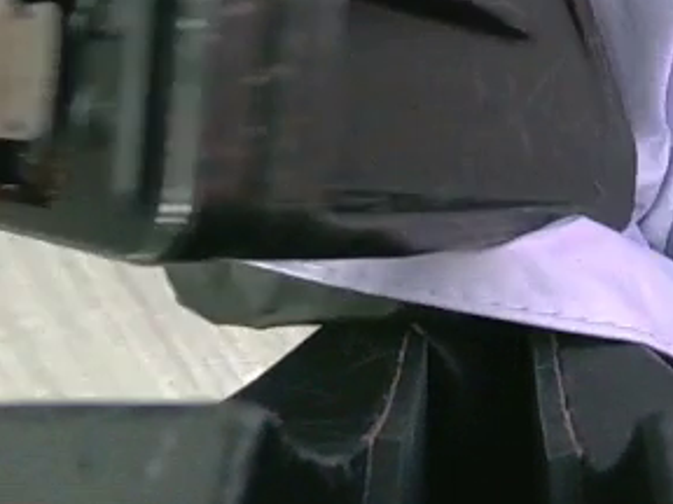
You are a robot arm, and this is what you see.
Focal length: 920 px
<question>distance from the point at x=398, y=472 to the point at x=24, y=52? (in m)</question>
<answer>around 0.038 m</answer>
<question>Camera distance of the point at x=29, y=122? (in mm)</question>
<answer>around 65 mm</answer>
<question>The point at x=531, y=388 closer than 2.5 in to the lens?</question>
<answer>nope</answer>
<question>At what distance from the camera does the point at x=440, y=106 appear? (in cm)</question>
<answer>around 8.8 cm</answer>
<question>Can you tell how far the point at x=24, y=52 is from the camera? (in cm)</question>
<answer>around 6.4 cm</answer>
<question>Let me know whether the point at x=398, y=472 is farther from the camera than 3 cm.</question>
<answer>yep</answer>
